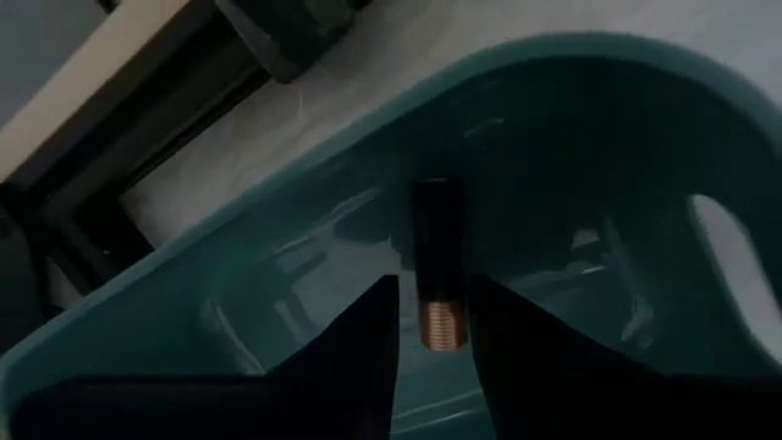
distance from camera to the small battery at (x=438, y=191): 102 millimeters
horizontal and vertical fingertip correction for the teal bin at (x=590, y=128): 33 millimeters to the right, then 45 millimeters up
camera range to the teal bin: 86 millimeters
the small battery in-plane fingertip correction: 1 millimeter to the right, then 28 millimeters up
